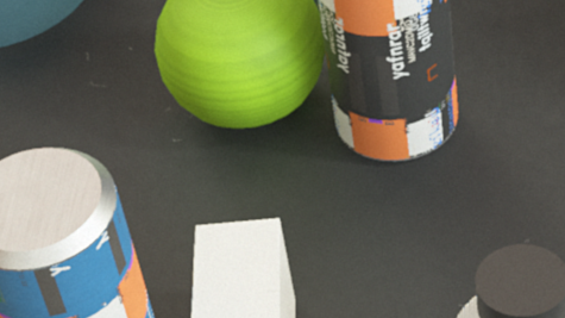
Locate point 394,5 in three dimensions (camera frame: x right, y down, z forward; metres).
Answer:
(0.043, -0.059, 0.642)

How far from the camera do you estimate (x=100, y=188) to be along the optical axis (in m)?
0.532

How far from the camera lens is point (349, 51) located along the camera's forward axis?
666mm

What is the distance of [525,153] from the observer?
2.307 feet

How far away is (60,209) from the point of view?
0.528 metres

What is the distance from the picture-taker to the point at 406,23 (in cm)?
65.0

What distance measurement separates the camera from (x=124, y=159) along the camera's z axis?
732mm

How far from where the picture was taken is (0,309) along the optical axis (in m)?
0.539

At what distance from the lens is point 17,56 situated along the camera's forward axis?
31.07 inches

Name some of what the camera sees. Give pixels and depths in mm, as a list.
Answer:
- can (73, 313): 536 mm
